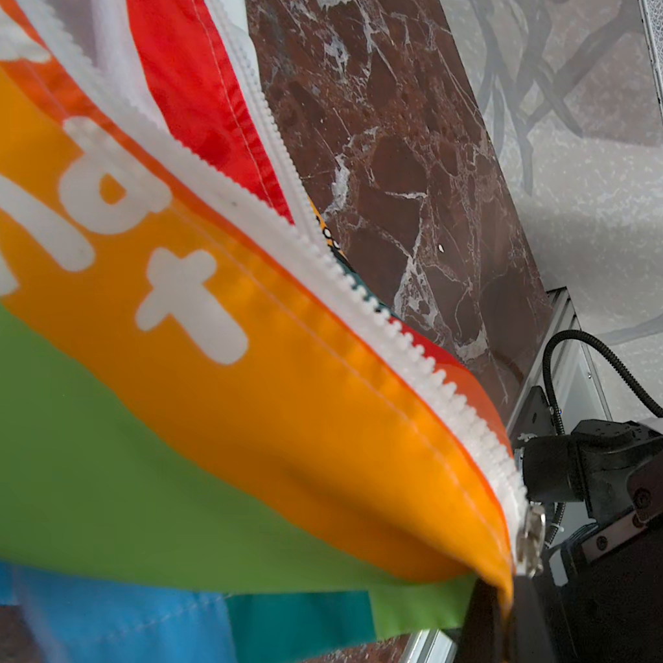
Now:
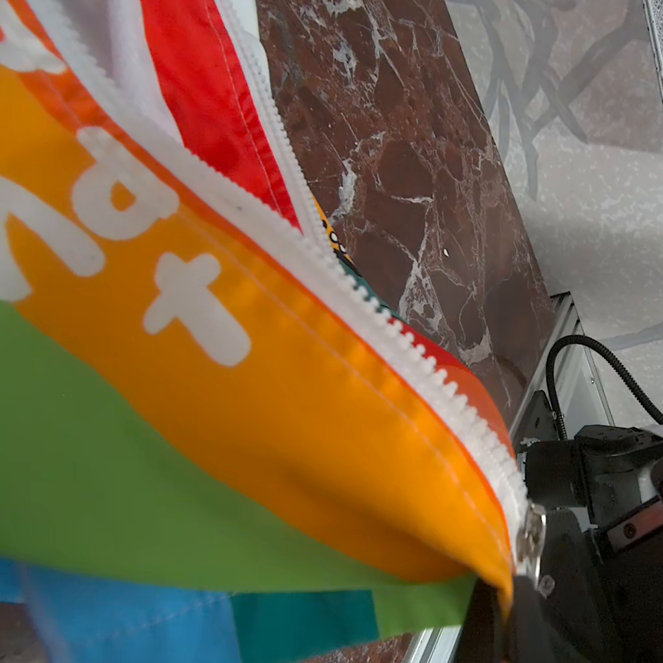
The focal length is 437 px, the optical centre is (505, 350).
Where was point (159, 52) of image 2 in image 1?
[144, 46]
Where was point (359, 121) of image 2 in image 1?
[351, 116]
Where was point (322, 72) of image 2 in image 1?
[313, 67]
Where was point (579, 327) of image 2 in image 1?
[575, 322]
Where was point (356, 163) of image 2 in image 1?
[349, 159]
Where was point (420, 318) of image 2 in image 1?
[415, 314]
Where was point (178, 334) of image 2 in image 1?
[172, 332]
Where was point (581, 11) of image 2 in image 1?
[575, 3]
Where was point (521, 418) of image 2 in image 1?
[518, 414]
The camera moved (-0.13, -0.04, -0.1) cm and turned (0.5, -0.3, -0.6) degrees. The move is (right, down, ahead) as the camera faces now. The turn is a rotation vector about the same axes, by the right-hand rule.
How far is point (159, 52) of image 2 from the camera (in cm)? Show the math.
Match in image 1: (144, 46)
Lens distortion: small, but non-square pixels can throw off triangulation
Depth ≈ 16.5 cm
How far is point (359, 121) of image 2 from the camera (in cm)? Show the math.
Match in image 1: (351, 116)
Lens distortion: small, but non-square pixels can throw off triangulation
Depth ≈ 33.4 cm
